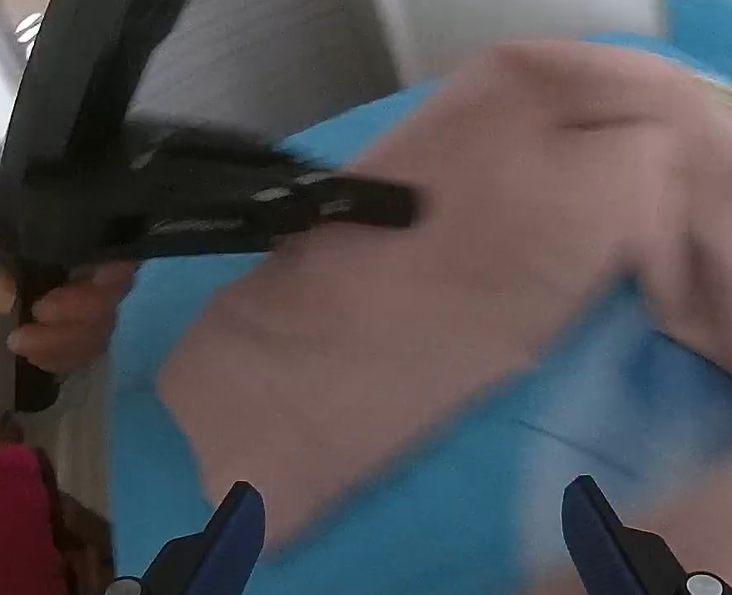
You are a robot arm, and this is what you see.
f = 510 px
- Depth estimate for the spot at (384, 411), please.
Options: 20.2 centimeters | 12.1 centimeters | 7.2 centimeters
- 20.2 centimeters
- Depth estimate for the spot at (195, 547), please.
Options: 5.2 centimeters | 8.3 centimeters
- 8.3 centimeters
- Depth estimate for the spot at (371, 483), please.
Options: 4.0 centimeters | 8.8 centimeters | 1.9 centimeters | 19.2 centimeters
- 19.2 centimeters
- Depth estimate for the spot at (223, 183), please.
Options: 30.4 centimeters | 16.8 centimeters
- 16.8 centimeters
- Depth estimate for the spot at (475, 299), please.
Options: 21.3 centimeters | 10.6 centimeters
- 21.3 centimeters
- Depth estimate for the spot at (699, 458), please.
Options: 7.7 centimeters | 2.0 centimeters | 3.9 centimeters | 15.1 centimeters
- 15.1 centimeters
